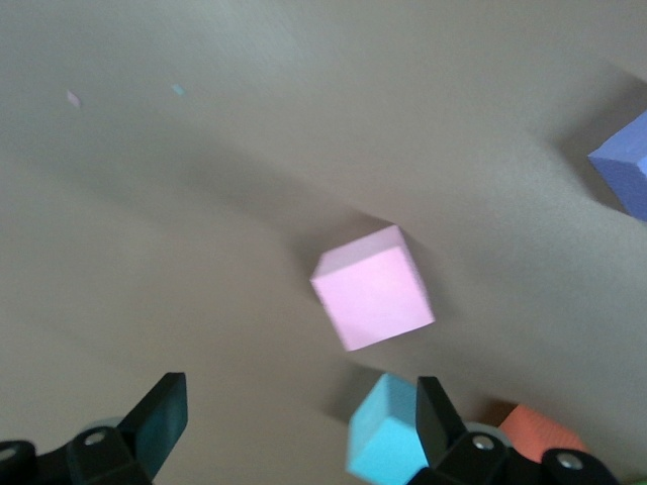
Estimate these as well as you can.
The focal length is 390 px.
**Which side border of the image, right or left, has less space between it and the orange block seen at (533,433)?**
right

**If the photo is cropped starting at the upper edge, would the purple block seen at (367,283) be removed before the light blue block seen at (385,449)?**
yes

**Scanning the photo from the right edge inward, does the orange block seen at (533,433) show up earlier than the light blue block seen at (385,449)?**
yes

